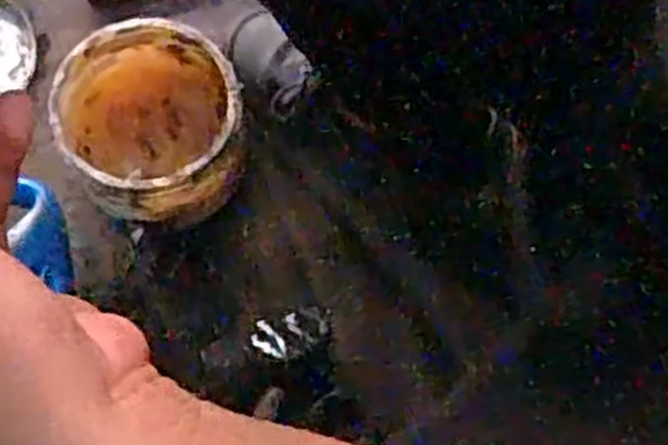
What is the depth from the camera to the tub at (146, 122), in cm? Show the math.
Edges: (146, 17), (146, 223)
Physical span across the line of sight ≈ 17.7 cm
Apparent span = 223 - 17 = 206 px
Focal length ≈ 890 px
Distance = focal length · physical span / apparent span = 890 · 17.7 / 206 = 76.5 cm
